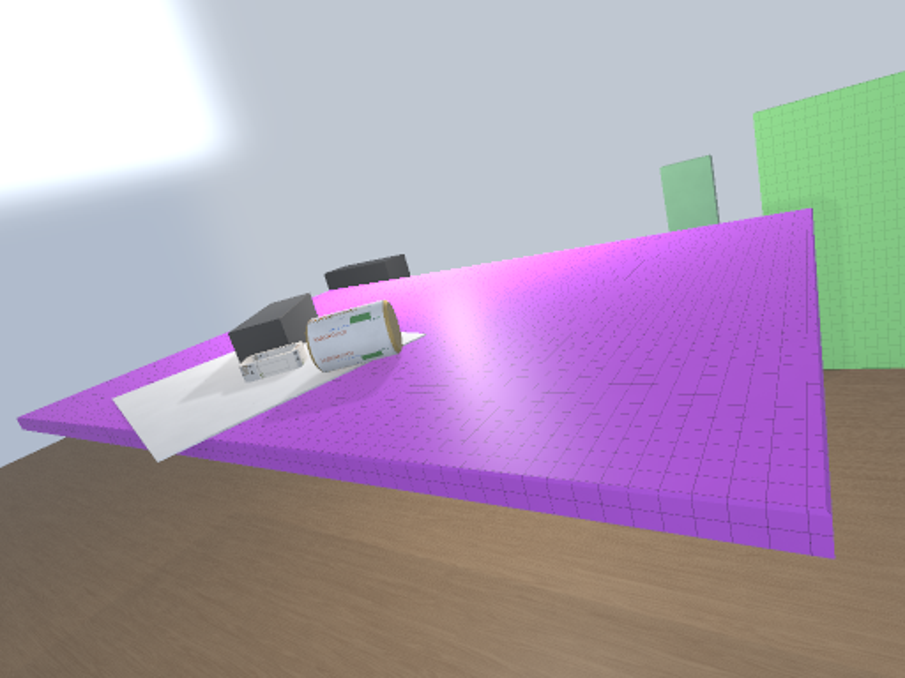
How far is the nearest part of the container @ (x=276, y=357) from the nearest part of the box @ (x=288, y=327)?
0.7 inches
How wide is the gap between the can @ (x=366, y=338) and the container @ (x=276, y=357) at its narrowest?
2.4 inches
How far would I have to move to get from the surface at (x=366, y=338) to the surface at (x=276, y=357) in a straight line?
7.2 inches
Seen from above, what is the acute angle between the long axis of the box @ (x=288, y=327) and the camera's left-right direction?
85 deg
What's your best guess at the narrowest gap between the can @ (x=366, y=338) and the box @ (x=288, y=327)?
5.1 inches
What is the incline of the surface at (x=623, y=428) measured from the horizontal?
0 deg
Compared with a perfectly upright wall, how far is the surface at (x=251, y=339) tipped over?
0 deg
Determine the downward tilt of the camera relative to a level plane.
15 deg
